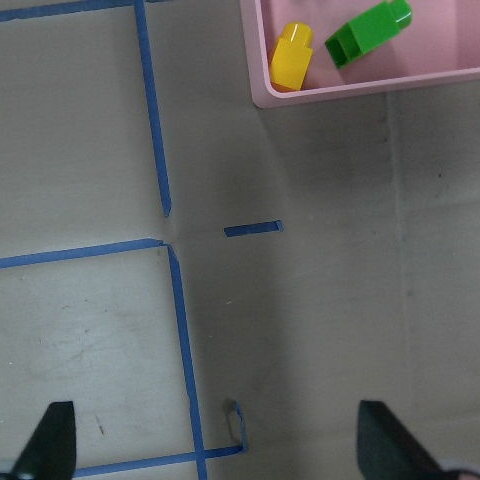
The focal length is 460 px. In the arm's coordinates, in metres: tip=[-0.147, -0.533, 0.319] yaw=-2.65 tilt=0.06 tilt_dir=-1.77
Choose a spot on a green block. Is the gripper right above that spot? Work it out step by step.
Green block: at (368, 30)
Where the gripper would land: (185, 276)
Gap right in the image ≈ 0.159 m
Gap up in the image ≈ 0.221 m
Image right, in the arm's axes = (cos(yaw), sin(yaw)) = (cos(-2.65), sin(-2.65)) = (-0.882, -0.472)
Image up, in the arm's axes = (-sin(yaw), cos(yaw)) = (0.472, -0.882)
Move = gap right × image right + gap up × image up = 0.159 × (-0.882, -0.472) + 0.221 × (0.472, -0.882) = (-0.036, -0.270) m
Goal = tip + move = (-0.147, -0.533) + (-0.036, -0.270) = (-0.183, -0.803) m
Distance to move = √((-0.036)² + (-0.270)²) = 0.272 m
Lined up (within 0.02 m)? 0.272 ≥ 0.02, so no
